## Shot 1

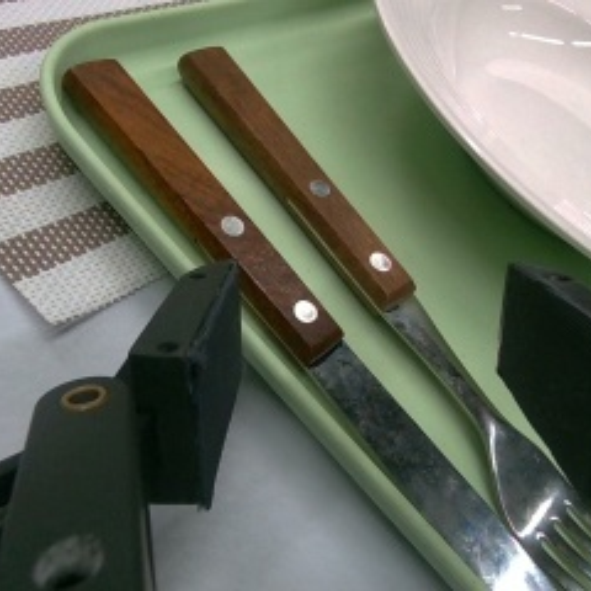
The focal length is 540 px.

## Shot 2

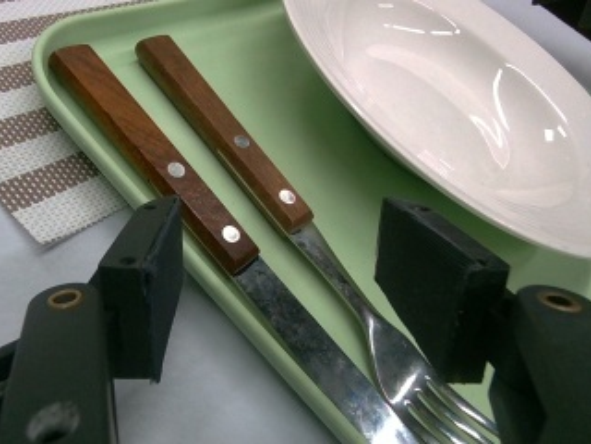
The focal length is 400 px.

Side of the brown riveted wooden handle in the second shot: left.
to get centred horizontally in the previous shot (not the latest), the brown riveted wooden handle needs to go right.
